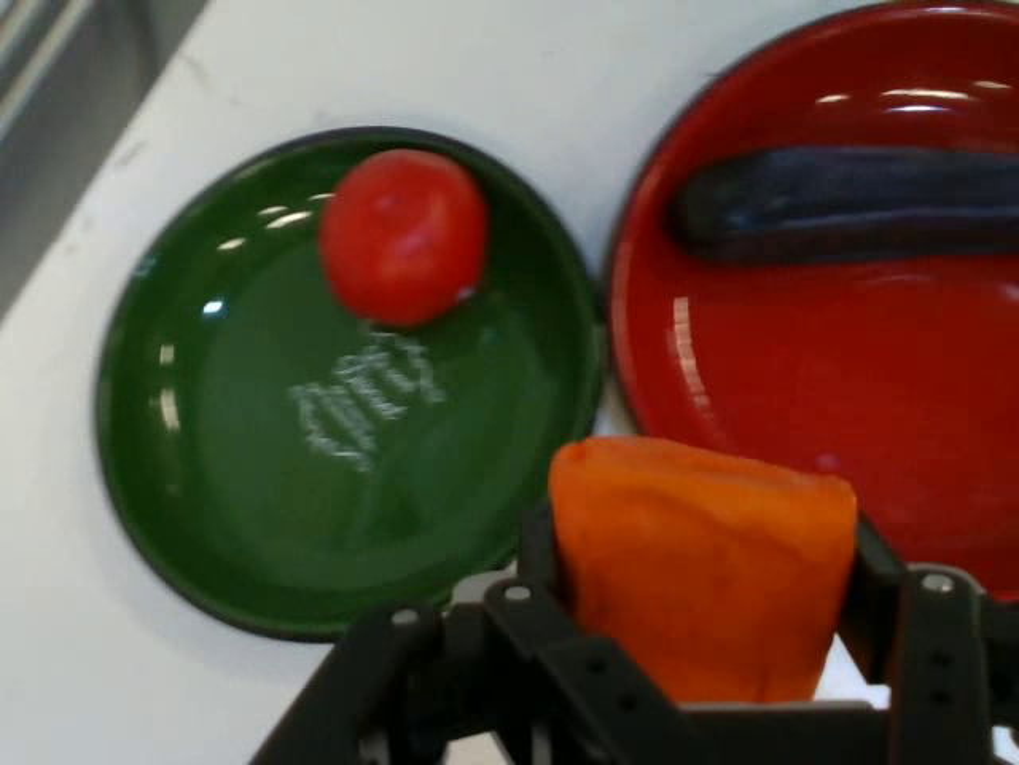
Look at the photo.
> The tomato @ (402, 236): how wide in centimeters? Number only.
6.9
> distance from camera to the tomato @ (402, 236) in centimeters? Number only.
38.4
